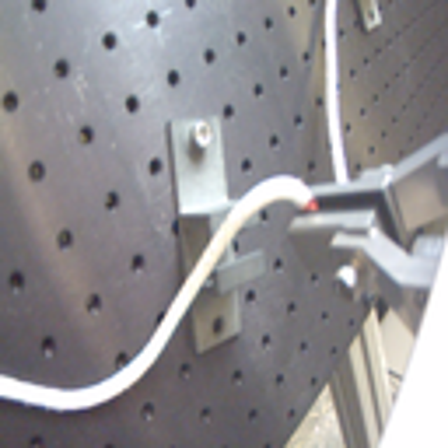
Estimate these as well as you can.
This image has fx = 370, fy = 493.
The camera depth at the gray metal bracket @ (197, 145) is 6.9 in.
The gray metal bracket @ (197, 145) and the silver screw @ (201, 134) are 0.3 in apart.
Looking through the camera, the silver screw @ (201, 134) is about 7.1 in away.
